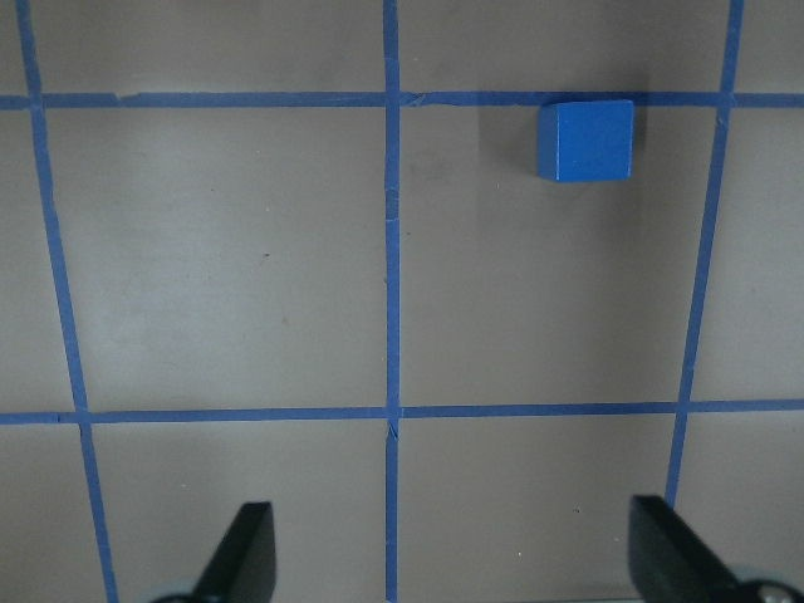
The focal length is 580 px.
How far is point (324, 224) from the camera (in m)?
0.430
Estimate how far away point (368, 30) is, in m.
0.396
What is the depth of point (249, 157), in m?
0.415
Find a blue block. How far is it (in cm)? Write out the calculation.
Pixel: (584, 137)
Opposite edges: (538, 141), (632, 141)
Size in pixels = 632 − 538 = 94 px
Physical size ≈ 6.2 cm
Depth = focal length × physical size / size in pixels = 580 × 6.2 / 94 = 38.3 cm
